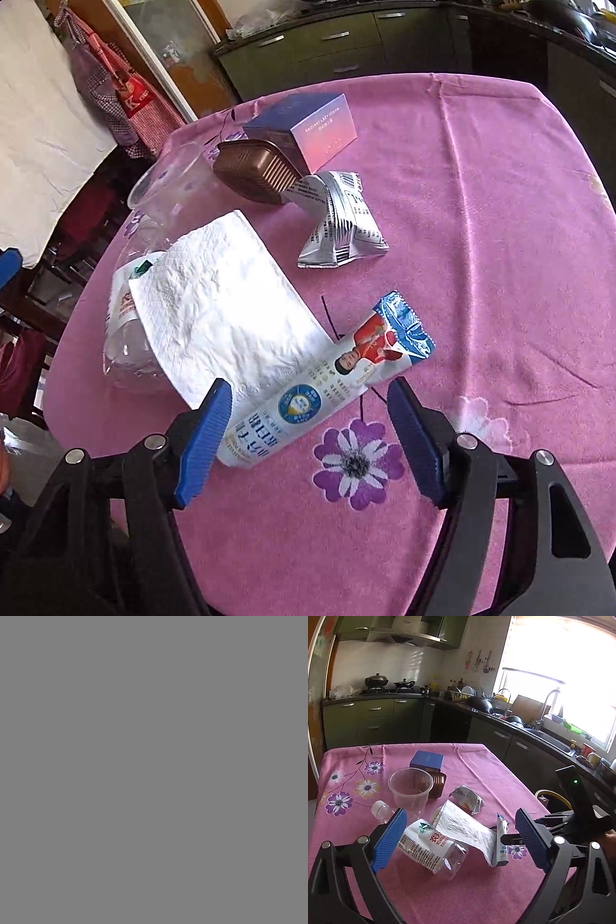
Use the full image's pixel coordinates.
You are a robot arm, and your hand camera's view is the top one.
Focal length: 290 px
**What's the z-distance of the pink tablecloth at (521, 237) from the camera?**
6.2 inches

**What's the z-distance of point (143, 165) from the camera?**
49.6 inches

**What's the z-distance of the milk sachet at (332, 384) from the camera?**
5.2 inches

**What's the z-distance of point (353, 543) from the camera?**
4.4 inches

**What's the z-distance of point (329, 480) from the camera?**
5.3 inches

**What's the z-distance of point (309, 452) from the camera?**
5.7 inches

